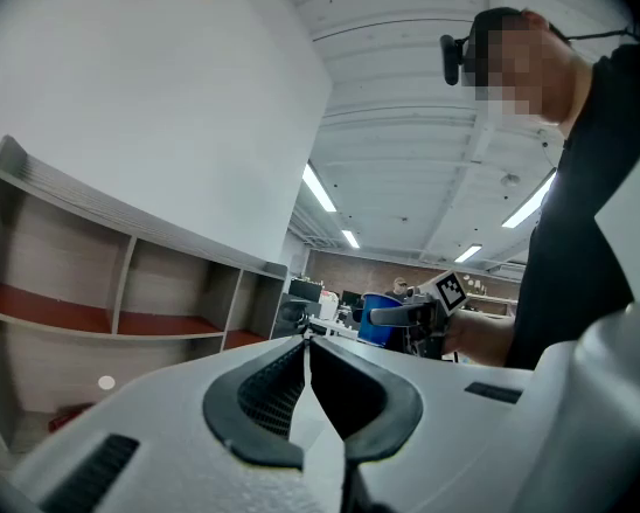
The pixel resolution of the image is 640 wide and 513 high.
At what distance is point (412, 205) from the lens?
2.683m

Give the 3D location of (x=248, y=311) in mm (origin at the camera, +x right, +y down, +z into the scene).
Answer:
(-318, 249, 733)

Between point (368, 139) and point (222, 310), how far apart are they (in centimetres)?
207.1

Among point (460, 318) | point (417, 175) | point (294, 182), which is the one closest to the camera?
point (460, 318)

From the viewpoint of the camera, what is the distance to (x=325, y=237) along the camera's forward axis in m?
4.466

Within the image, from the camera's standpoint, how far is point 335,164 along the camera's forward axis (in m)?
2.039

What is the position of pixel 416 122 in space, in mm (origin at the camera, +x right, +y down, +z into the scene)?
(936, -1257, 1318)

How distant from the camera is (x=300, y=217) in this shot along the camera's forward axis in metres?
3.851

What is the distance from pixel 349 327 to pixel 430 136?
8.275 ft

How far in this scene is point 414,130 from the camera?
141.5 centimetres

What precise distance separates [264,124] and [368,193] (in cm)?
236.4

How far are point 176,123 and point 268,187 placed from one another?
1.448 feet

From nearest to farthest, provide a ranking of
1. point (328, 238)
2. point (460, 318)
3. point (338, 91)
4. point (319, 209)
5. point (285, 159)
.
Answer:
1. point (460, 318)
2. point (285, 159)
3. point (338, 91)
4. point (319, 209)
5. point (328, 238)

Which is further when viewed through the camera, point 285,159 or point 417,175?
point 417,175

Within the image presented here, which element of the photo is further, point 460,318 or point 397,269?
point 397,269

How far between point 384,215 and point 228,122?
321.2cm

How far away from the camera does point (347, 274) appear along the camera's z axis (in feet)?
16.112

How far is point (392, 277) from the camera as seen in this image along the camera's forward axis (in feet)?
15.494

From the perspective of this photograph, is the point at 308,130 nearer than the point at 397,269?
Yes

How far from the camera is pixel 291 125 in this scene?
79.2 centimetres

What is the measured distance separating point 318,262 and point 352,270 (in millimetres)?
999

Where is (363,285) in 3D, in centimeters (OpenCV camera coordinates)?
(120.3, 80.3, 476.6)

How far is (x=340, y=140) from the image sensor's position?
1806mm
